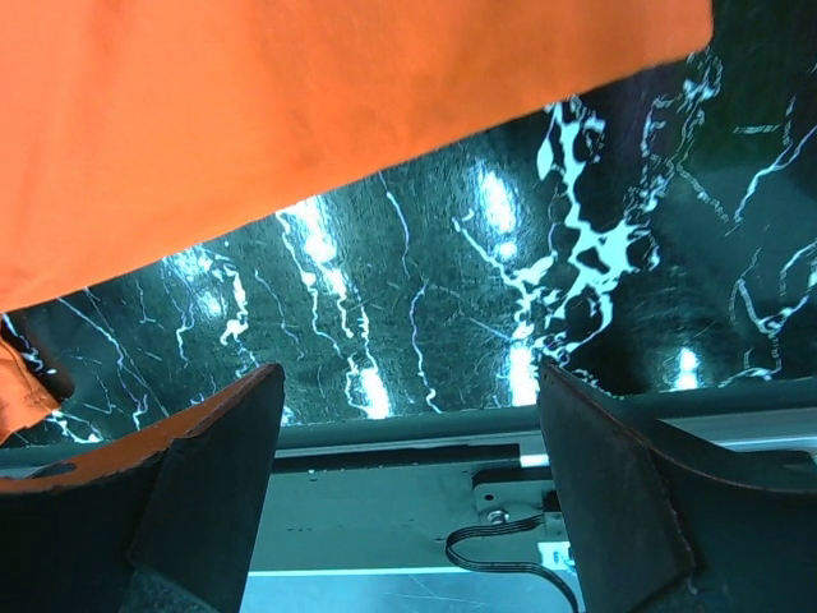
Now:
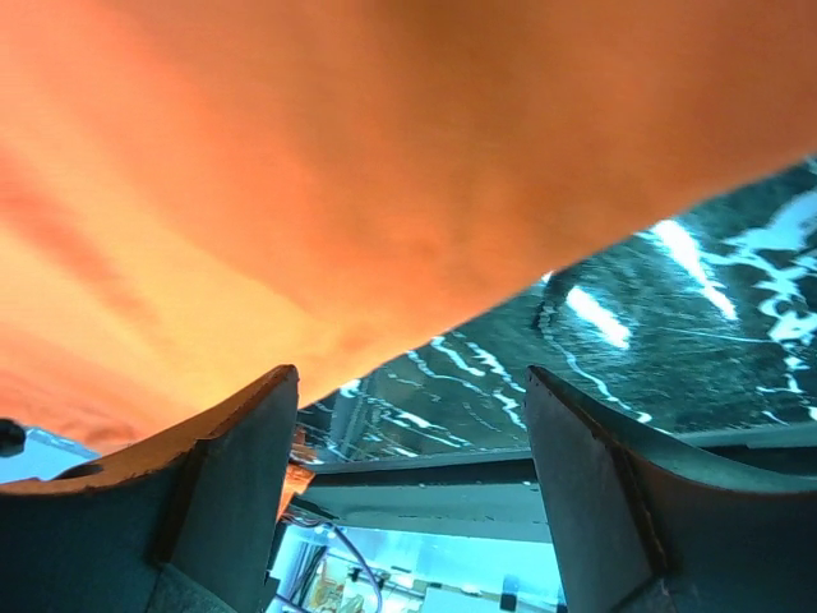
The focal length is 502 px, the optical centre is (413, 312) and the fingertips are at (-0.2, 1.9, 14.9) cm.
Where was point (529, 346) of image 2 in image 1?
[396, 318]
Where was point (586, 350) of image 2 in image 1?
[427, 328]
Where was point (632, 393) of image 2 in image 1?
[434, 370]
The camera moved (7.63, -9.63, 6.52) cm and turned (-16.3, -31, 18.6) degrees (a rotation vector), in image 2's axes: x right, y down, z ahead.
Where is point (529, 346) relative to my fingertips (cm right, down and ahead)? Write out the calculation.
Same point in image 1: (396, 318)
Lens distortion: small
Without the rotation = (396, 318) rotated by (16.3, 31, -18.6) degrees = (671, 116)
Disparity in y = 116 − 346 = -230 px
Pixels from centre = 116 − 312 = -196 px
Depth = (focal length × move down − pixels from centre × move ahead) / disparity = (502 × (-9.63) − (-196) × 6.52) / (-230) = (-4834.26 − (-1277.92)) / (-230) = -3556.34 / (-230) = 15.5 cm
Right of the camera = (x − centre x) × depth / focal length = (529 − 413) × 15.5 / 502 = 3.6 cm
Down from the camera = (y − centre y) × depth / focal length = (346 − 312) × 15.5 / 502 = 1.0 cm
From the fingertips = (right, down, depth) − fingertips = (3.6, 1.0, 15.5) − (-0.2, 1.9, 14.9) = (3.8, -0.9, 0.6) cm
Between the fingers? maybe
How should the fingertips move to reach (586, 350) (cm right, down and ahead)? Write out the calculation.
Same point in image 1: (427, 328)
Lens distortion: small
Without the rotation = (427, 328) rotated by (16.3, 31, -18.6) degrees = (716, 111)
Disparity in y = 111 − 350 = -239 px
Pixels from centre = 111 − 312 = -201 px
Depth = (focal length × move down − pixels from centre × move ahead) / disparity = (502 × (-9.63) − (-201) × 6.52) / (-239) = (-4834.26 − (-1310.52)) / (-239) = -3523.74 / (-239) = 14.7 cm
Right of the camera = (x − centre x) × depth / focal length = (586 − 413) × 14.7 / 502 = 5.1 cm
Down from the camera = (y − centre y) × depth / focal length = (350 − 312) × 14.7 / 502 = 1.1 cm
From the fingertips = (right, down, depth) − fingertips = (5.1, 1.1, 14.7) − (-0.2, 1.9, 14.9) = (5.3, -0.8, -0.2) cm
Between the fingers? no
